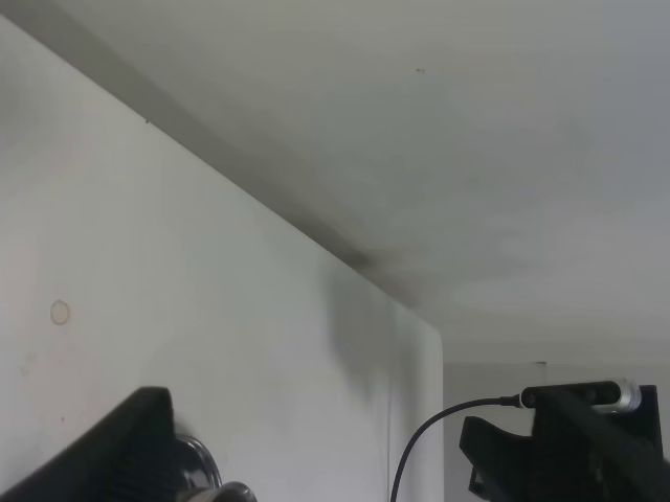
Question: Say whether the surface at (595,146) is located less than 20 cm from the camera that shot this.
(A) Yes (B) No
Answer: B

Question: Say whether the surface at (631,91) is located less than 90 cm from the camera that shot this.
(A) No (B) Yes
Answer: B

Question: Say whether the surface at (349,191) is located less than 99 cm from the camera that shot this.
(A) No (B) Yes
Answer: B

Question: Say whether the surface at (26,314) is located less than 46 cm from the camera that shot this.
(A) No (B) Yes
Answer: B

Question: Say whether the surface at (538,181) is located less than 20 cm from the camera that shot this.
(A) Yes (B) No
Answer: B

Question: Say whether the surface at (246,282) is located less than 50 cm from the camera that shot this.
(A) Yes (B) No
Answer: A

